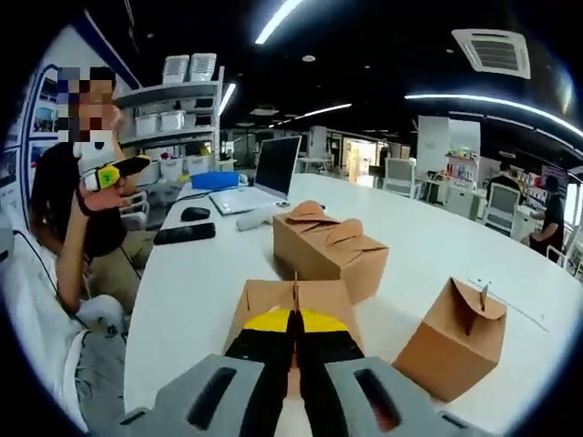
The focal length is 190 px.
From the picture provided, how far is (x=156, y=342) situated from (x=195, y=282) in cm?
13.4

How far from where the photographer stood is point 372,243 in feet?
0.817

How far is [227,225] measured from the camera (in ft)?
1.695

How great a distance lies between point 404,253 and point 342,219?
237 millimetres

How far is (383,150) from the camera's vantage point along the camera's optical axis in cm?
495.3

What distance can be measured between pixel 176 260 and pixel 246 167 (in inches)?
228.38

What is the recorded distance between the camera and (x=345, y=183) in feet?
4.188

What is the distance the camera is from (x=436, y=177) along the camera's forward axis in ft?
8.655

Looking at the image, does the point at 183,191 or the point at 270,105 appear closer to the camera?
the point at 183,191

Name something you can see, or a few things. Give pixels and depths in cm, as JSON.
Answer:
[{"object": "mouse", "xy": [195, 213], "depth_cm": 54.7}, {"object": "longer closed box", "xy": [328, 246], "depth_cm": 24.4}, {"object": "dark phone", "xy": [185, 233], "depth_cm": 43.3}, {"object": "white table", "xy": [428, 246], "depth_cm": 40.8}, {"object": "laptop", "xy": [264, 177], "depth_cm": 85.5}]

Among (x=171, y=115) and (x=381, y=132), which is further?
(x=381, y=132)

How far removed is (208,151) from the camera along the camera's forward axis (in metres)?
2.994

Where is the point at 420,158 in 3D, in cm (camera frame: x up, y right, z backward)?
(157.2, 324.3, -401.3)

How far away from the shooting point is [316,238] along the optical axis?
27.0 centimetres

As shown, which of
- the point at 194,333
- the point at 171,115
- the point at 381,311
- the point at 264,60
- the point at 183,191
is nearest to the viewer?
the point at 194,333

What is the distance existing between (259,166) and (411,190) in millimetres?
2148

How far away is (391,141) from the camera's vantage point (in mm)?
4963

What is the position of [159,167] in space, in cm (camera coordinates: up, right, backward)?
(58.2, -151.9, -171.3)
